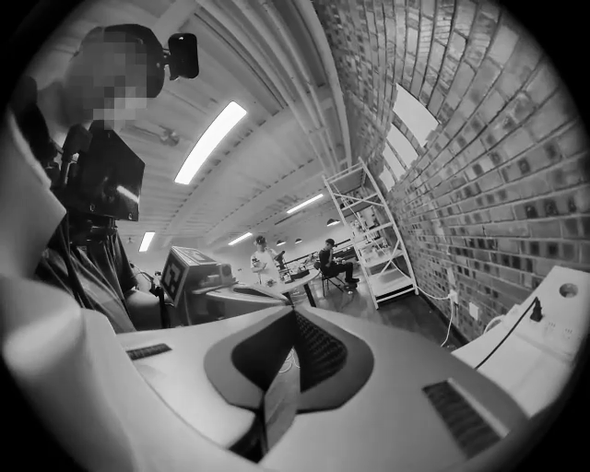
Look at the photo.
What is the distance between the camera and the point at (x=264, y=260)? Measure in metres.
2.22 meters
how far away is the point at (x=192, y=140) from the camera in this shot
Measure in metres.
1.43 meters
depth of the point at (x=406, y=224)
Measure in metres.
1.22 meters
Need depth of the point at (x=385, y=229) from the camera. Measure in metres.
2.14 meters
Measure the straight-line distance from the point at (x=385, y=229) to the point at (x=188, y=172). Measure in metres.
2.96 meters
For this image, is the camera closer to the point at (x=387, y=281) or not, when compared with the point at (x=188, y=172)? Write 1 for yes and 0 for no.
0
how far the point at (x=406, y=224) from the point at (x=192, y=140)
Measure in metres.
2.81 meters
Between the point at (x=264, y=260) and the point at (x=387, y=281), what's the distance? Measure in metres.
1.95 meters
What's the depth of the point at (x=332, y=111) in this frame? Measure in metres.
1.59 meters
